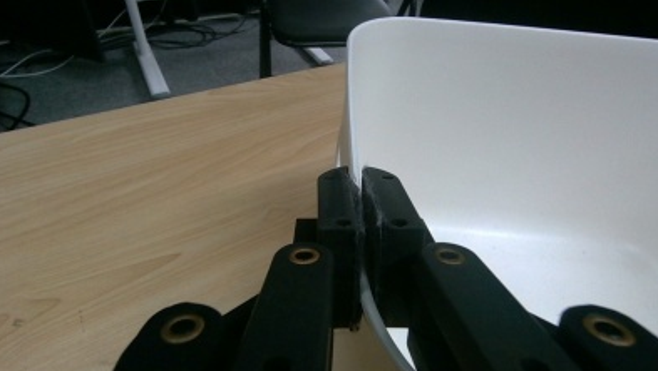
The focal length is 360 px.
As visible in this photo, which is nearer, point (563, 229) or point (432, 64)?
point (432, 64)

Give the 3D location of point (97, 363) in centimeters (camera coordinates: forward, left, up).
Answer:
(19.2, 12.5, -9.7)

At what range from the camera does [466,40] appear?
0.672 feet

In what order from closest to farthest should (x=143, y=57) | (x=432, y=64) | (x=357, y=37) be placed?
(x=357, y=37) → (x=432, y=64) → (x=143, y=57)

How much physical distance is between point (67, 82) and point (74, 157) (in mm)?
1491

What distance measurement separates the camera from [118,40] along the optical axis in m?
1.644

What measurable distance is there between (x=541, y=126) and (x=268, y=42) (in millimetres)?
931

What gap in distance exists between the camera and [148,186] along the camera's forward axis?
0.940 feet

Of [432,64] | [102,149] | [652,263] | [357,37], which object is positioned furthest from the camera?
[102,149]

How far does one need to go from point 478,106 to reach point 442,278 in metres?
0.185

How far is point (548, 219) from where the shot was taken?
0.871 ft

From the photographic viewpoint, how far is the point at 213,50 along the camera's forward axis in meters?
1.742

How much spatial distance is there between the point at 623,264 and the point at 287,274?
28.9cm

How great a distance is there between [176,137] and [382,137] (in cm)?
20.2

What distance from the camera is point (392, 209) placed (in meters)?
0.084

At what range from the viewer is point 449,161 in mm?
245

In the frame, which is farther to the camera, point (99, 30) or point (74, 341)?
point (99, 30)

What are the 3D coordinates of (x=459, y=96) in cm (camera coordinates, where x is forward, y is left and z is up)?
(22.1, -7.9, 5.4)

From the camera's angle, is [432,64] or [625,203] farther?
[625,203]

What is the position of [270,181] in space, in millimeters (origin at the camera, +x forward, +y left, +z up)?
(302, 49, 3)

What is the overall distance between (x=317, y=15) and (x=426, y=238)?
41.49 inches

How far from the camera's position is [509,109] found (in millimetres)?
226

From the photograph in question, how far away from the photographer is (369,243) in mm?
84
